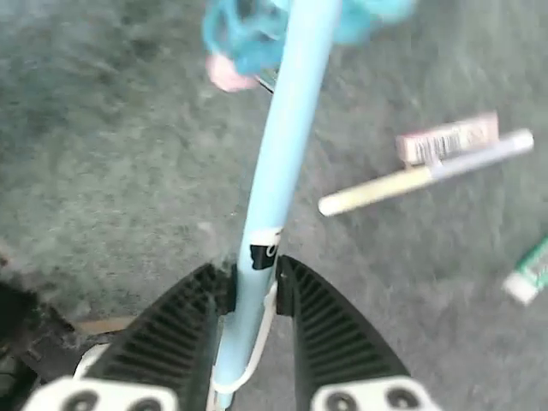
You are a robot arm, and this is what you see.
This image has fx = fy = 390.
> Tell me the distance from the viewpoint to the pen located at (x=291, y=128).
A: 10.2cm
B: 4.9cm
A: 10.2cm
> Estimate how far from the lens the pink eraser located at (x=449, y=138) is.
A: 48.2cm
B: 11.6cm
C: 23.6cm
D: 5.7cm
C: 23.6cm
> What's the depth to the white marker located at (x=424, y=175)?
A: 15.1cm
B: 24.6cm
B: 24.6cm
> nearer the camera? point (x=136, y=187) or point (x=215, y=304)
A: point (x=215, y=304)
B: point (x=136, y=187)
A: point (x=215, y=304)
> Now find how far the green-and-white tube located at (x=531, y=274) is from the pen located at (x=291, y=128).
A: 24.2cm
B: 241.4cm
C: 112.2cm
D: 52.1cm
A: 24.2cm
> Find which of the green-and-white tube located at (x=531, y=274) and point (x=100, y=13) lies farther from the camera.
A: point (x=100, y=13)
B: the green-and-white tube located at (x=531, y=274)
B: the green-and-white tube located at (x=531, y=274)
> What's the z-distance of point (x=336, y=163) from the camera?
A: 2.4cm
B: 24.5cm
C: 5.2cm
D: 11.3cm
B: 24.5cm
